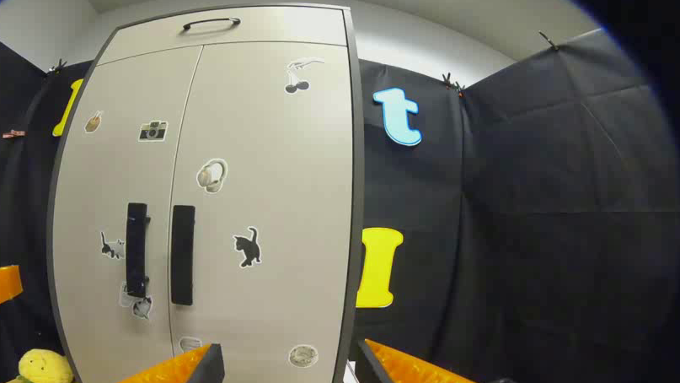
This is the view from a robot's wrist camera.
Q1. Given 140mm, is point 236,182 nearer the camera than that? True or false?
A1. False

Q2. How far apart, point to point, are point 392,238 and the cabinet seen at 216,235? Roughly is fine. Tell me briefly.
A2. Just about 721mm.

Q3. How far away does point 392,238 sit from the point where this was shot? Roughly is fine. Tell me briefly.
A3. I'd say 948mm.

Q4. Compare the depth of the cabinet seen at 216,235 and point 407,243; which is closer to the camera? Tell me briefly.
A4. The cabinet seen at 216,235, by the look of it.

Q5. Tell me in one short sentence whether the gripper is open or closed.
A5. The gripper is open.

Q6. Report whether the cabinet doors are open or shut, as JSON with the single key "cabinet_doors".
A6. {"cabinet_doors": "shut"}

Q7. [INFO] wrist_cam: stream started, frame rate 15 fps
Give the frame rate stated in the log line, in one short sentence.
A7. The logged frame rate is 15 fps.

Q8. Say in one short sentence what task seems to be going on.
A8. The gripper seems to be approaching a cabinet, perhaps to open it.

